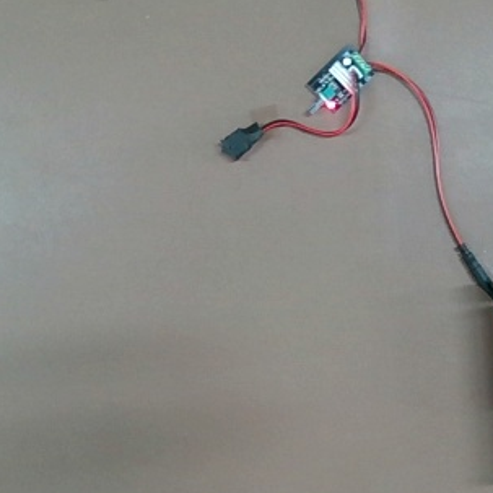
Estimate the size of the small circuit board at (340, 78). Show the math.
Actual span ~ 6.1 cm
Edge pixels: (309, 107), (362, 59)
Apparent span = sqrt((362 - 309)**2 + (107 - 59)**2) = 72 px
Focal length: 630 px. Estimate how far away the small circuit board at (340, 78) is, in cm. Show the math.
Depth = focal length * actual span / apparent span = 630 * 6.1 / 72 = 53.4 cm
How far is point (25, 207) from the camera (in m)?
0.580
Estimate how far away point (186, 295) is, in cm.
58.2
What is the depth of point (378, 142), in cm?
56.0
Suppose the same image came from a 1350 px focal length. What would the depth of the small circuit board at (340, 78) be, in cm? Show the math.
Depth = focal length * actual span / apparent span = 1350 * 6.1 / 72 = 114.4 cm
